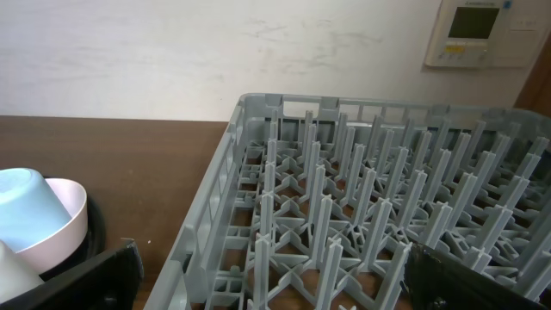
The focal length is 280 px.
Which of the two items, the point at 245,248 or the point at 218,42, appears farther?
the point at 218,42

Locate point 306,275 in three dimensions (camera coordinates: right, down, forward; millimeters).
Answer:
(33, 119, 275)

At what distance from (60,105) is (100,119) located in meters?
0.084

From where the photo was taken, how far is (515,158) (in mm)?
445

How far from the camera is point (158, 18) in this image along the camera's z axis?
0.522 m

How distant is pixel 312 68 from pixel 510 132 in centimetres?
35.5

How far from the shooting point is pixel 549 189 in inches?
15.14

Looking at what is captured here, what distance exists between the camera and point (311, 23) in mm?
532

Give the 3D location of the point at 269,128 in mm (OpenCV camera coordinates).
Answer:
(-6, -45, 494)

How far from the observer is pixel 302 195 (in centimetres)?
38.3

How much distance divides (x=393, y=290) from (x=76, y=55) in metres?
0.663

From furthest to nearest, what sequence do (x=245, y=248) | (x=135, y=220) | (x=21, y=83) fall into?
1. (x=21, y=83)
2. (x=135, y=220)
3. (x=245, y=248)

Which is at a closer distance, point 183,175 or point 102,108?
point 183,175

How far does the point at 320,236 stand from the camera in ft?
0.902

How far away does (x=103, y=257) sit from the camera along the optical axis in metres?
0.076

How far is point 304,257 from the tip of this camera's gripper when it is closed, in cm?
20.1

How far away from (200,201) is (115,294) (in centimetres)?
14.5

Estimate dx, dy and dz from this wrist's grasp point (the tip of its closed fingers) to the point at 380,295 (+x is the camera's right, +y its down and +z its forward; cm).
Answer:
(9.4, 8.9, 14.7)

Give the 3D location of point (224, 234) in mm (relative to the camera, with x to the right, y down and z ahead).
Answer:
(-52, 85, 296)

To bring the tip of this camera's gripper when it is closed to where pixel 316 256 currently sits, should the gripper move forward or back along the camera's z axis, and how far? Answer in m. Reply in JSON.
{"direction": "forward", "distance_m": 0.188}

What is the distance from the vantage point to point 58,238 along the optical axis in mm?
275

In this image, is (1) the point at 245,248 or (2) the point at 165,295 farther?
(1) the point at 245,248

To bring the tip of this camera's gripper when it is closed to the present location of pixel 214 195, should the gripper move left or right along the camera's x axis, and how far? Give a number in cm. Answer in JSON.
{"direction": "left", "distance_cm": 5.4}

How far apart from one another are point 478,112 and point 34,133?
2.682 feet

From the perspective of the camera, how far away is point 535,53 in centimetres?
56.7

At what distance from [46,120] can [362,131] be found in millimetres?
659

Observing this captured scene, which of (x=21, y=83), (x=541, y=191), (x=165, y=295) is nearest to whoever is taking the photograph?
(x=165, y=295)
